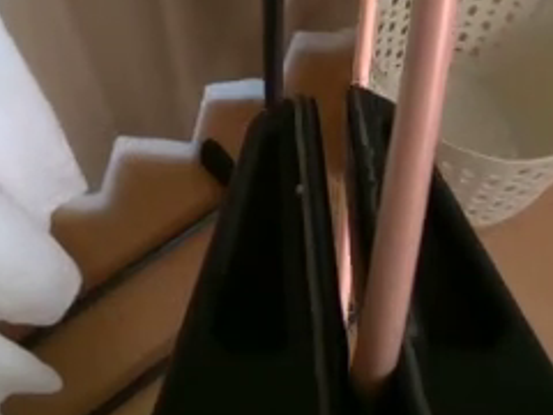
What's the spatial distance between point (508, 217) and point (206, 153)? (Unit: meters) Round it. 0.5 meters
Camera-to-point (183, 93) range? (Unit: meters) Round it. 1.2 meters
Find the distance between point (206, 153) and the camera. (Unit: meters) Round it. 1.3 meters
Seen from the camera, which is farther off, point (123, 171) or point (130, 65)? point (123, 171)
